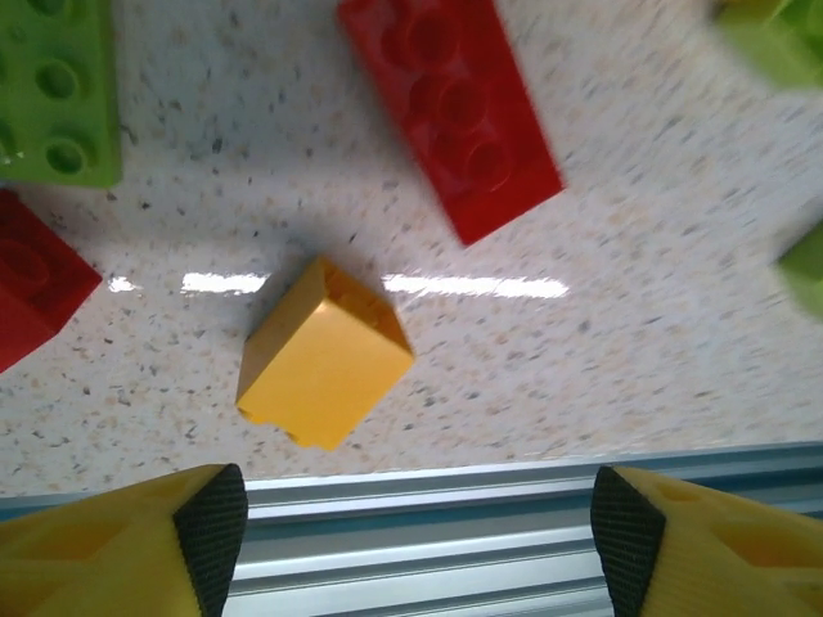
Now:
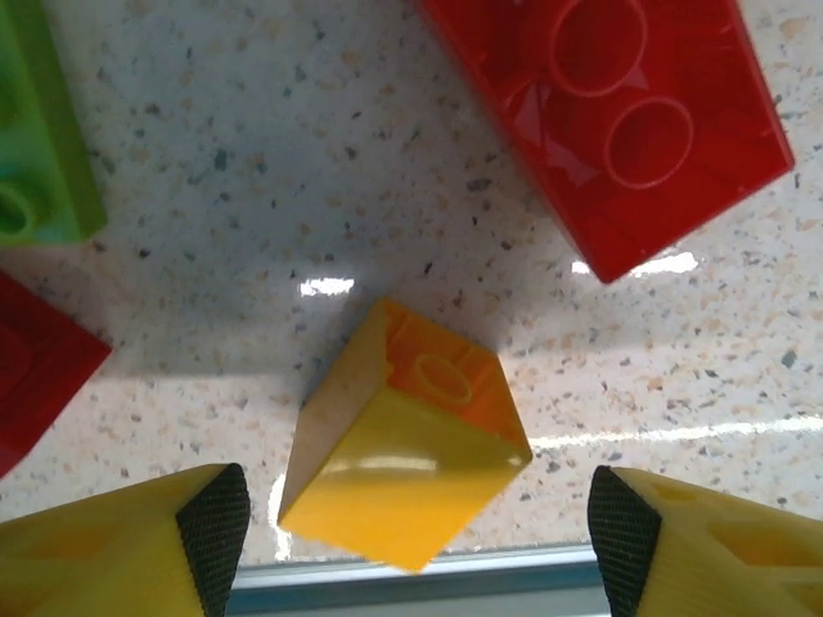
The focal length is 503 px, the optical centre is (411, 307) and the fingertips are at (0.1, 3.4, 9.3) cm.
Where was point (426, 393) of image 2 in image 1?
[352, 312]
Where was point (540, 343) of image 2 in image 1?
[424, 302]
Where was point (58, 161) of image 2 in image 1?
[107, 128]
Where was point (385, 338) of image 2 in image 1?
[323, 277]
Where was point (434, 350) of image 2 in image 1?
[354, 294]
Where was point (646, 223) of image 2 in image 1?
[488, 211]
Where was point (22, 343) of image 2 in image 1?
[42, 263]
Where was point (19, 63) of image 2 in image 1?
[98, 61]
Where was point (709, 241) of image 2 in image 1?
[533, 238]
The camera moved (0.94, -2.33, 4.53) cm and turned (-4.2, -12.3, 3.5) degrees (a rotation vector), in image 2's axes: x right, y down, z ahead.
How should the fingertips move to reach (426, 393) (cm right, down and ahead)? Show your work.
Match in image 1: (352, 312)
Lens distortion: small
Corrected for the turn = (352, 312) rotated by (4.2, 12.3, -3.5) degrees = (460, 275)
Parallax in y = 275 − 393 = -118 px
Pixels from centre = 275 − 307 = -32 px
Depth = (focal length × move down − pixels from centre × move ahead) ÷ parallax = (503 × (-2.33) − (-32) × 4.53) ÷ (-118) = (-1171.99 − (-144.96)) ÷ (-118) = -1027.03 ÷ (-118) = 8.7 cm
Right of the camera = (x − centre x) × depth ÷ focal length = (426 − 411) × 8.7 ÷ 503 = 0.3 cm
Down from the camera = (y − centre y) × depth ÷ focal length = (393 − 307) × 8.7 ÷ 503 = 1.5 cm
Offset = (right, down, depth) − fingertips = (0.3, 1.5, 8.7) − (0.1, 3.4, 9.3) = (0.2, -1.9, -0.6) cm
If I closed now, would that point be between the fingertips? no
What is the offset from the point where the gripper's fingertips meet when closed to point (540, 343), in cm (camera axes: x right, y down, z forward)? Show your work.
Match in image 1: (424, 302)
Lens distortion: small
Corrected for the turn = (424, 302) rotated by (4.2, 12.3, -3.5) degrees = (533, 260)
Parallax in y = 260 − 343 = -83 px
Pixels from centre = 260 − 307 = -47 px
Depth = (focal length × move down − pixels from centre × move ahead) ÷ parallax = (503 × (-2.33) − (-47) × 4.53) ÷ (-83) = (-1171.99 − (-212.91)) ÷ (-83) = -959.08 ÷ (-83) = 11.6 cm
Right of the camera = (x − centre x) × depth ÷ focal length = (540 − 411) × 11.6 ÷ 503 = 3.0 cm
Down from the camera = (y − centre y) × depth ÷ focal length = (343 − 307) × 11.6 ÷ 503 = 0.8 cm
Offset = (right, down, depth) − fingertips = (3.0, 0.8, 11.6) − (0.1, 3.4, 9.3) = (2.9, -2.6, 2.3) cm
If I closed now, would that point be between the fingertips? no
